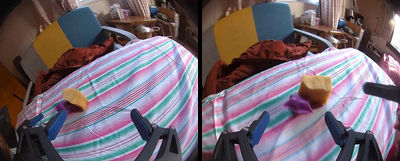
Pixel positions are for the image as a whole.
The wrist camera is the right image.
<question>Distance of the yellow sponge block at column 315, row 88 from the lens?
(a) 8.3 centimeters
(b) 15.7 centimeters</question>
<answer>(b)</answer>
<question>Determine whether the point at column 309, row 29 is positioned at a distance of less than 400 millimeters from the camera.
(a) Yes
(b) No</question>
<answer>(b)</answer>
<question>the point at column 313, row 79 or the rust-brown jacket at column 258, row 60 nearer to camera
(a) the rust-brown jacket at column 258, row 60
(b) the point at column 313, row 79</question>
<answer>(b)</answer>
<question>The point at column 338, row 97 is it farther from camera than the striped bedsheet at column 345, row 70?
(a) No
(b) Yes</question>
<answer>(a)</answer>
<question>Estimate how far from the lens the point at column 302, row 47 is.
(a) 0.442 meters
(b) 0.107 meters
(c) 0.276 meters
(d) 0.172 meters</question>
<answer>(a)</answer>
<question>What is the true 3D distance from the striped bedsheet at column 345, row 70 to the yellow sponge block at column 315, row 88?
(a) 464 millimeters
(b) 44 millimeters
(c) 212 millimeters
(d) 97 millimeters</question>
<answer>(c)</answer>
